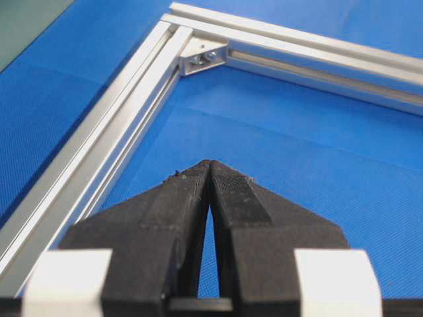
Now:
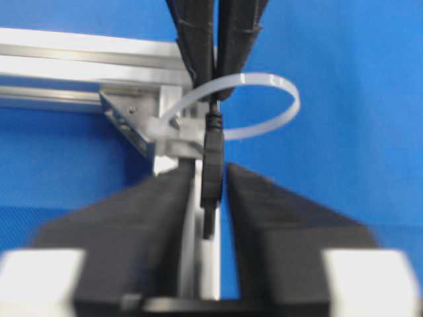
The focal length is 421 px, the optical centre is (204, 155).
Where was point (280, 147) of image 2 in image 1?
out of view
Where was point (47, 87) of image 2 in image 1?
[417, 93]
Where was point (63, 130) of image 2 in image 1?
[415, 125]
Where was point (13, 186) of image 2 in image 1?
[388, 151]
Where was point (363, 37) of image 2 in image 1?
out of view
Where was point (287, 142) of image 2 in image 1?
out of view
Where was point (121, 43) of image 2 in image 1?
out of view
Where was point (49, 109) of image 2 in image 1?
[405, 110]
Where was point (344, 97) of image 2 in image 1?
out of view
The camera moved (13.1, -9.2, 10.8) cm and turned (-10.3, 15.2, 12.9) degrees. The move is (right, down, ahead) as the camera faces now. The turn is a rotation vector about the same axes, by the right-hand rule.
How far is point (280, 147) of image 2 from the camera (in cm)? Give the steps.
Match in image 1: out of view, so can't triangulate
Depth by eye ≈ 23.0 cm
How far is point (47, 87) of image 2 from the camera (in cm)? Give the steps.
Match in image 1: (417, 93)
Lens distortion: small
Corrected for the turn = (417, 93) rotated by (10.3, -15.2, -12.9) degrees = (272, -11)
Parallax in x = 272 - 47 = 225 px
Pixels from centre = 272 - 204 = 68 px
Depth = (focal length × move right - pixels from centre × move ahead) / parallax = (421 × 13.1 - 68 × 10.8) / 225 = (5515.1 - 734.4) / 225 = 4780.7 / 225 = 21.2 cm
